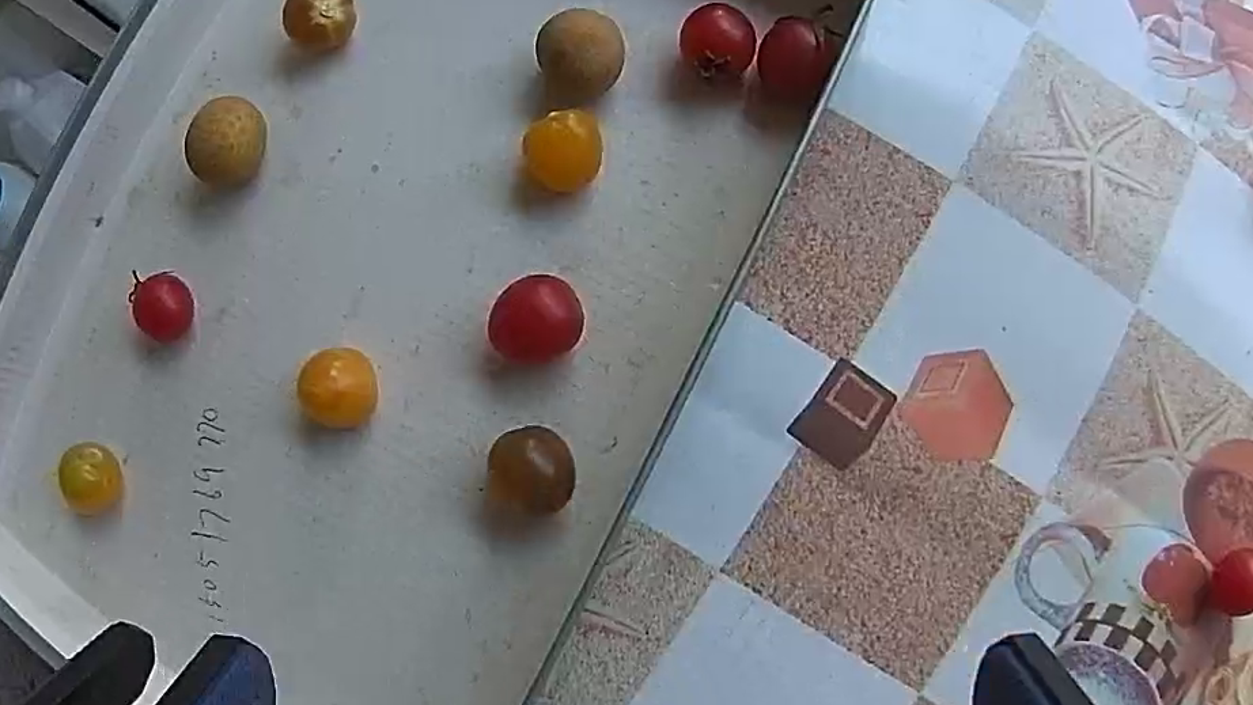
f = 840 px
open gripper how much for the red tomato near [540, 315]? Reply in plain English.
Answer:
About 1.0 in across.
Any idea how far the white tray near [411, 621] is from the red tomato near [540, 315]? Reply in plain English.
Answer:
About 3.6 in, straight-line.
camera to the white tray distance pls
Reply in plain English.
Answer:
I'd estimate 8.7 in.
